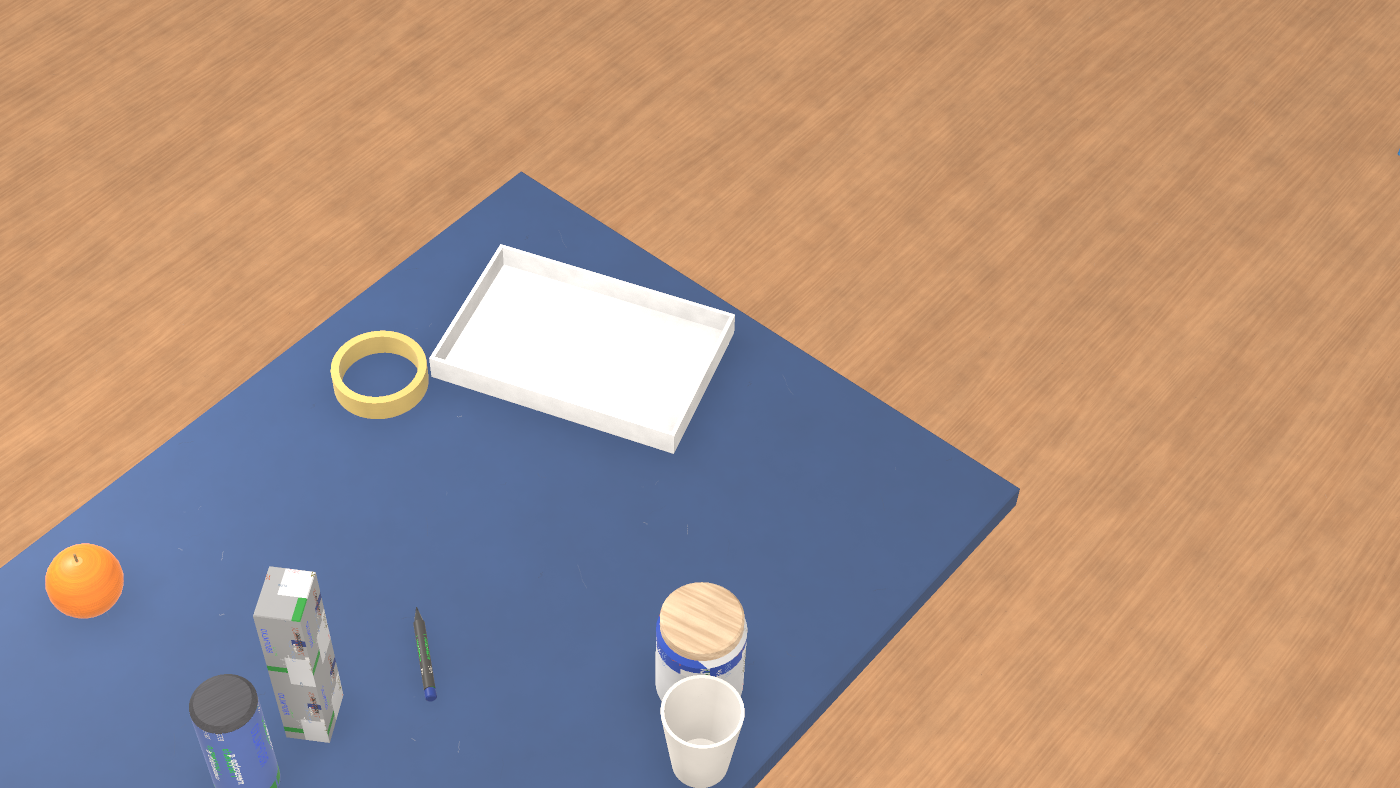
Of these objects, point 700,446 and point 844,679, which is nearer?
point 844,679

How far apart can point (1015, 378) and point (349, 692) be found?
1.46m

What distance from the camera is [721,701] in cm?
162.2

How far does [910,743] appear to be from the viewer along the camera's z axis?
8.226 feet

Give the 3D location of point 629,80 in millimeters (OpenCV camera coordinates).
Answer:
(-118, -525, 3294)

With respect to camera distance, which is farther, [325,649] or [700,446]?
[700,446]

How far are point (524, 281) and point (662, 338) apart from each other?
0.521 feet

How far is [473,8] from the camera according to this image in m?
3.40

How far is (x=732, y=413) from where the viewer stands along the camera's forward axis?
1.90 meters

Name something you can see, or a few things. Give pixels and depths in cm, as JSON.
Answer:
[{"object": "can", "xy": [233, 733], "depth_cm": 152.0}, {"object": "box", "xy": [299, 653], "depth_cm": 155.0}]

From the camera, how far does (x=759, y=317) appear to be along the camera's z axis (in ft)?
9.72

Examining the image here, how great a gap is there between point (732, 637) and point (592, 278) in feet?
1.65

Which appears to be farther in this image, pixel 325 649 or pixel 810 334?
pixel 810 334

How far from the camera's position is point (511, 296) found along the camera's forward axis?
1.98 m

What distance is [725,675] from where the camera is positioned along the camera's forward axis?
162.8cm

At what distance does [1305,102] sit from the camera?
3299mm

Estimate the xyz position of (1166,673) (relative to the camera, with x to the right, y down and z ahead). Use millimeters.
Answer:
(612, 367, 2582)

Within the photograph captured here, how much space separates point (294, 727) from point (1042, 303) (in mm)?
1654
